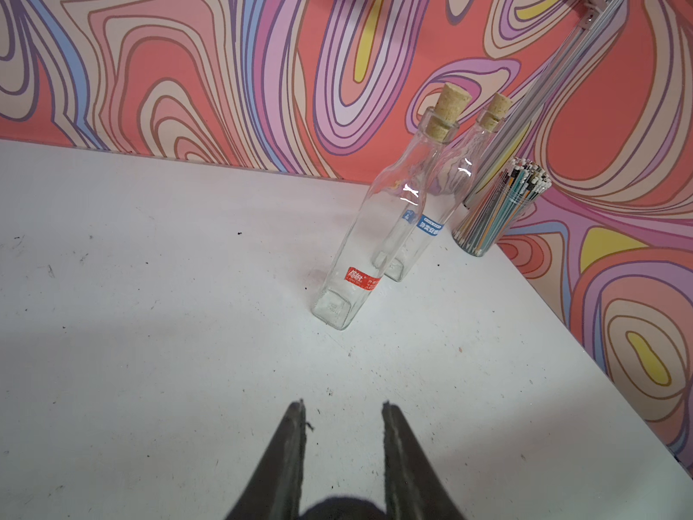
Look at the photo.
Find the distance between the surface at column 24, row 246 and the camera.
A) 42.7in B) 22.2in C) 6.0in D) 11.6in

D

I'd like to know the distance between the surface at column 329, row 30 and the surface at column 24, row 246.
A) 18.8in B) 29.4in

A

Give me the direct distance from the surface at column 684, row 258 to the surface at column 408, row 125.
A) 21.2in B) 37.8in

A

